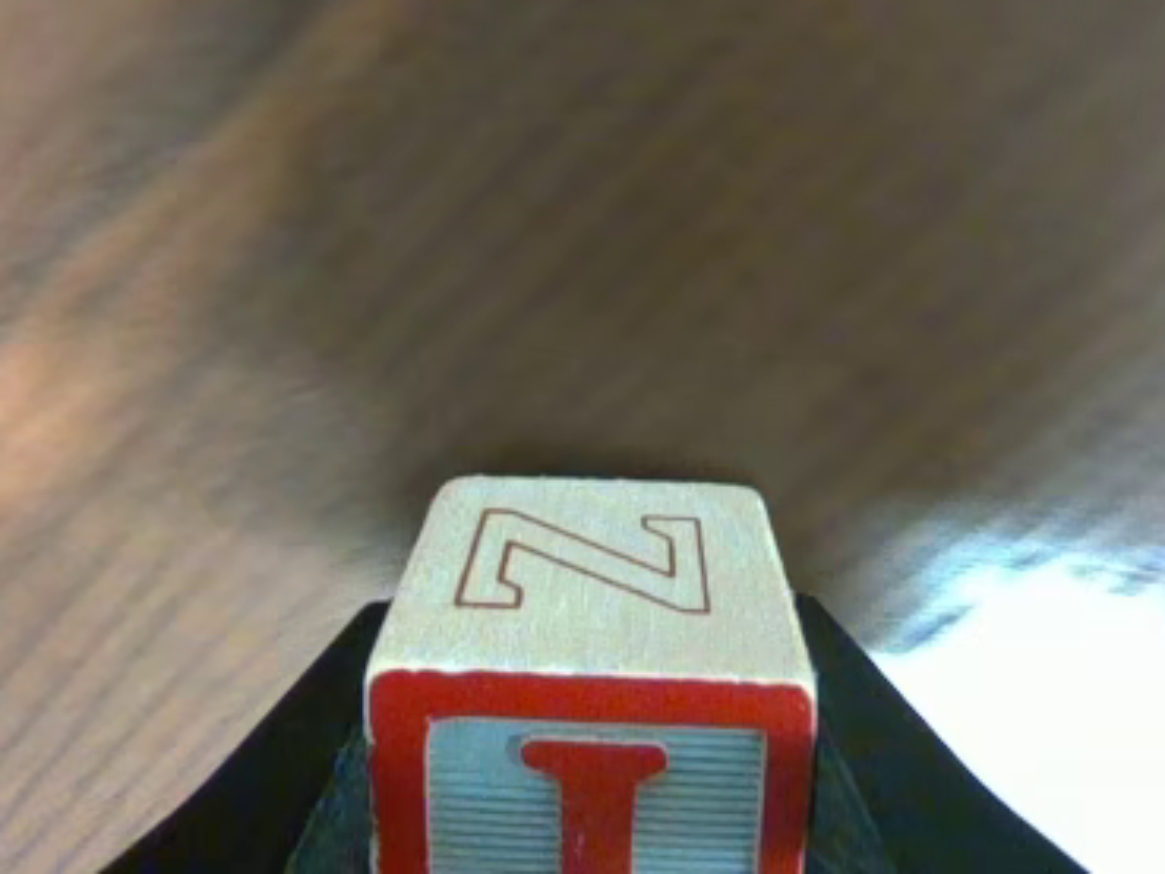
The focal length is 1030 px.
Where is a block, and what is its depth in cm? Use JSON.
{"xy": [591, 670], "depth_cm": 6.7}
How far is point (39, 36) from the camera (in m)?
0.10
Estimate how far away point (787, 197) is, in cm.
8.7
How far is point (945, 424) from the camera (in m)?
0.09
